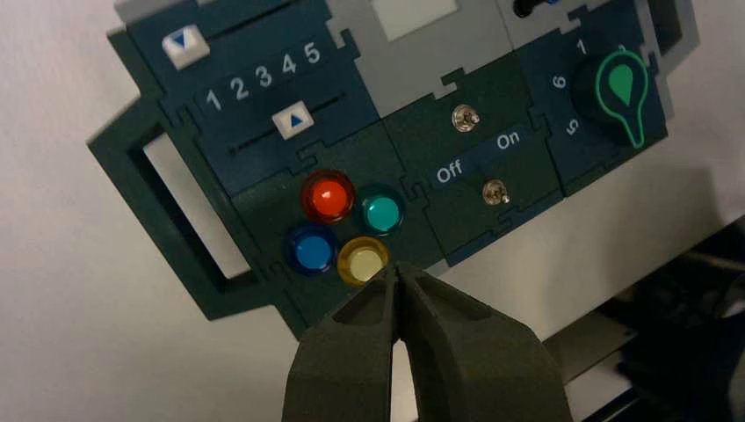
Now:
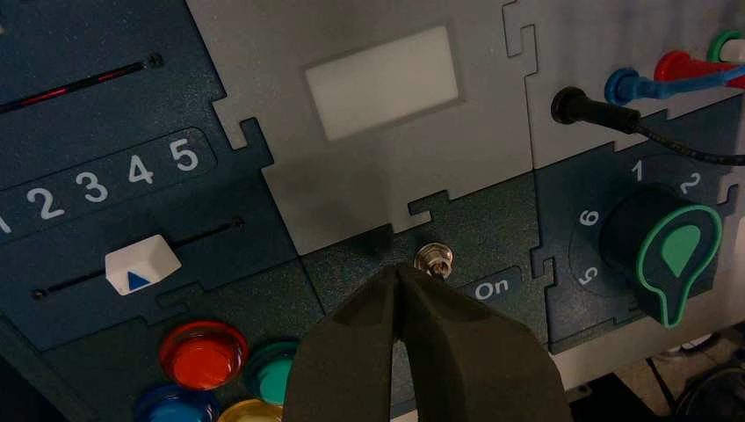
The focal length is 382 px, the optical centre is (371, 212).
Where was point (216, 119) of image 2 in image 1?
[327, 31]
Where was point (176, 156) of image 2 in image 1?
[307, 54]
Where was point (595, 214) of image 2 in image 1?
[562, 79]
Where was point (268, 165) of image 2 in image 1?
[357, 57]
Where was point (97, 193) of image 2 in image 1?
[266, 80]
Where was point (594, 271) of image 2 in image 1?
[575, 122]
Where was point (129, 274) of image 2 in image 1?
[292, 117]
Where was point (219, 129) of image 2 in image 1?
[329, 37]
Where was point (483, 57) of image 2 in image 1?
out of view
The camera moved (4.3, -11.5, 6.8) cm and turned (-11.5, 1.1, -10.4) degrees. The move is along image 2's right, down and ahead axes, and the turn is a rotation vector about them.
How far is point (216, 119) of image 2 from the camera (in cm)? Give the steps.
Same point in image 1: (327, 31)
Lens distortion: small
Corrected for the turn = (327, 31) rotated by (11.5, -1.1, 10.4) degrees = (359, -81)
Disparity in y = -81 − 119 = -200 px
Pixels from centre = -81 − 212 = -293 px
Depth = (focal length × move down − pixels from centre × move ahead) / disparity = (382 × (-11.5) − (-293) × 6.8) / (-200) = (-4393 − (-1992.4)) / (-200) = -2400.6 / (-200) = 12.0 cm
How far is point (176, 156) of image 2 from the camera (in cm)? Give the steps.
Same point in image 1: (307, 54)
Lens distortion: small
Corrected for the turn = (307, 54) rotated by (11.5, -1.1, 10.4) degrees = (332, -57)
Disparity in y = -57 − 156 = -213 px
Pixels from centre = -57 − 212 = -269 px
Depth = (focal length × move down − pixels from centre × move ahead) / disparity = (382 × (-11.5) − (-269) × 6.8) / (-213) = (-4393 − (-1829.2)) / (-213) = -2563.8 / (-213) = 12.0 cm
